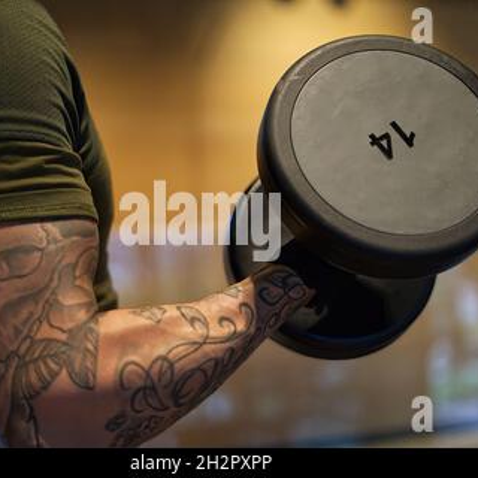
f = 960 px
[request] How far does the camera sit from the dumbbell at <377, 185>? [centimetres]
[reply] 60.2
